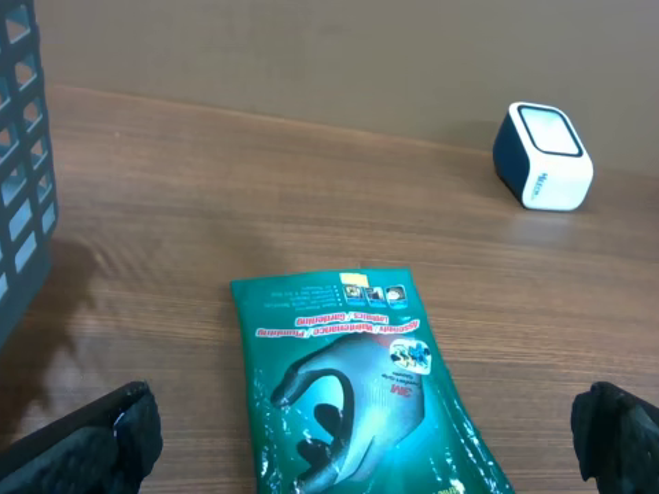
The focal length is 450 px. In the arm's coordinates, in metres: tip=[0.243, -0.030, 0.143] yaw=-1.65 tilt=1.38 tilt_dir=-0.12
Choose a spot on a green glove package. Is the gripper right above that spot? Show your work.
Green glove package: at (364, 430)
Going straight down, the gripper lands: below the image
Error right in the image: about 0.026 m
Error up in the image: about 0.079 m
Image right, in the arm's axes = (cos(yaw), sin(yaw)) = (cos(-1.65), sin(-1.65)) = (-0.079, -0.997)
Image up, in the arm's axes = (-sin(yaw), cos(yaw)) = (0.997, -0.079)
Move = error right * image right + error up * image up = 0.026 * (-0.079, -0.997) + 0.079 * (0.997, -0.079) = (0.077, -0.032) m
New position = tip + move = (0.243, -0.030) + (0.077, -0.032) = (0.320, -0.062) m
Distance to move = sqrt(0.077^2 + (-0.032)^2) = 0.083 m
Lined up (within 0.02 m)? 0.083 >= 0.02, so no
